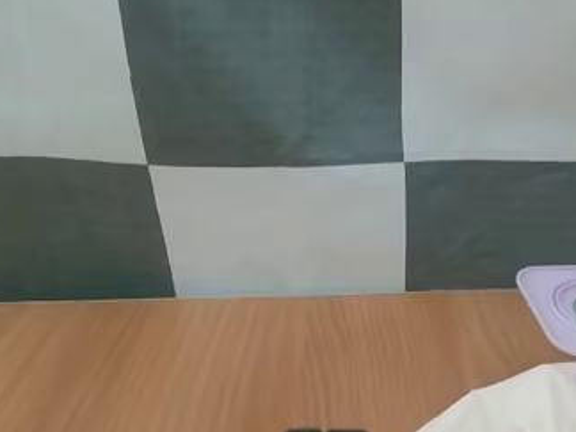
Compute the norm of the vector from the spot at (88, 88) to the spot at (91, 31). (Unit: cm) No need to be exact. Digits only.

3

From the camera, how far is the spot at (22, 424)? (Unit: cm) No need to be exact. Digits only.

34

please estimate depth for the spot at (463, 54)
(Unit: cm) No need to be exact. Digits only.

39

Estimate depth: the spot at (473, 91). (Unit: cm) No need to be exact. Digits only.

40

From where this photo was taken, how far away is the spot at (182, 180)? (Unit: cm) No need to be exact. Digits only.

44

what depth is the spot at (91, 31) at
(Unit: cm) No need to be exact. Digits only.

41

Report the point-to-point distance between the spot at (463, 54) and the spot at (187, 84). (Unit: cm) No need to be exact. Digits only.

16

I want to know how far the spot at (88, 88) is from the camera. (Unit: cm) No need to be exact. Digits only.

42

